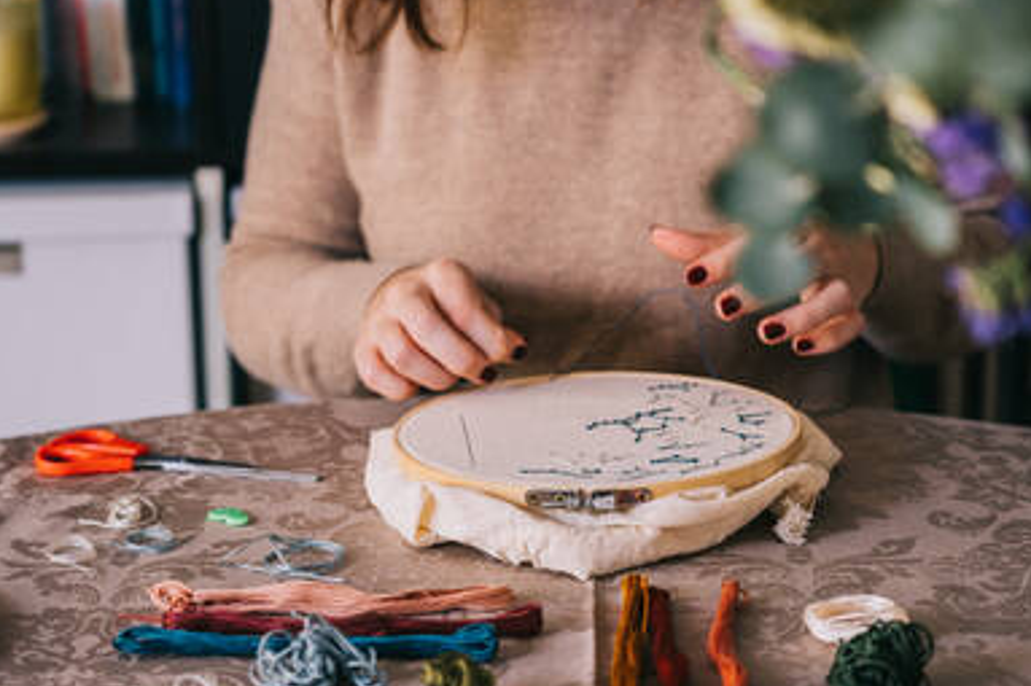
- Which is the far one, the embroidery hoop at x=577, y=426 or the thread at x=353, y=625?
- The embroidery hoop
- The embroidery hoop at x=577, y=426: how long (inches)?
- 7.3 in
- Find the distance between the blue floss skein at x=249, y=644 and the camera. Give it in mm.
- 855 mm
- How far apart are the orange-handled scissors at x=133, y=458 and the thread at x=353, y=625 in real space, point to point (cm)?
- 22.0 cm
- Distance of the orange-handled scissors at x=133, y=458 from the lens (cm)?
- 104.3 cm
